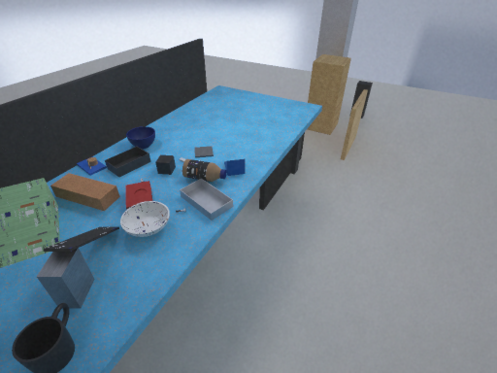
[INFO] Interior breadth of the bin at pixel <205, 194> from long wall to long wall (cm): 7.8
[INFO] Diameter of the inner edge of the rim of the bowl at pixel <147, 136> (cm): 9.5
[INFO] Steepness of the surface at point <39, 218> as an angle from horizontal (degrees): 29
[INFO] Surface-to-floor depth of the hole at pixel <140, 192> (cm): 0.4
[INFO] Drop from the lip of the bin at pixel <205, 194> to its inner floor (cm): 2.5
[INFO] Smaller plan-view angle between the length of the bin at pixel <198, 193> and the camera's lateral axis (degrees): 45
